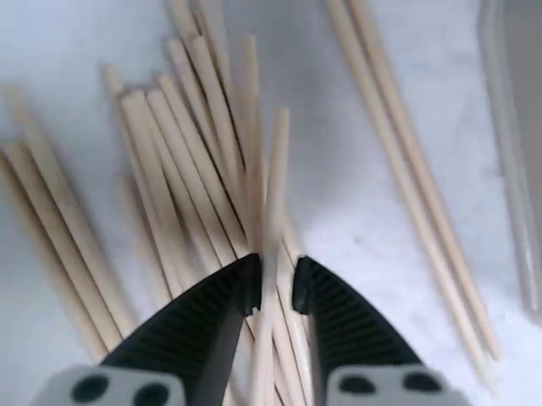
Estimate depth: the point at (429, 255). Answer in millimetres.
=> 158mm
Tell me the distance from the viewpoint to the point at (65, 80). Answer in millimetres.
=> 126mm
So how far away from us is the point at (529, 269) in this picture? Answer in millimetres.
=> 166mm
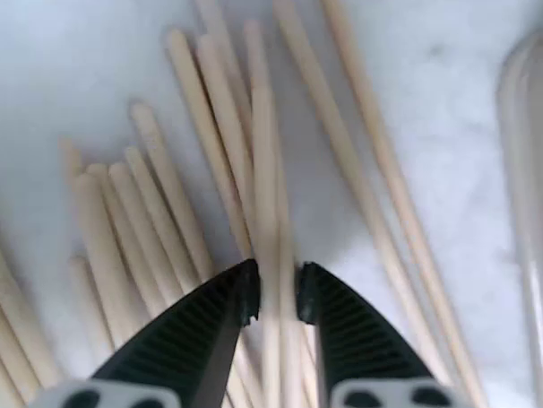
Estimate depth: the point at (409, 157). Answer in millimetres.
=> 130mm
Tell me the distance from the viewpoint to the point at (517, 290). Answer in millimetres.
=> 145mm
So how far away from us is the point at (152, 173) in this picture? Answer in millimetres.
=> 128mm
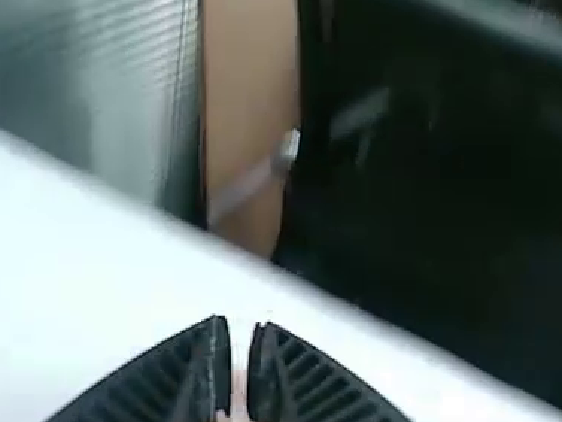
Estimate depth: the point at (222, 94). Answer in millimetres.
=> 1058mm
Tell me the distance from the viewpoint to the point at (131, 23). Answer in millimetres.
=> 993mm
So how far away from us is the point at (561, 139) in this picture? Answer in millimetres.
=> 530mm
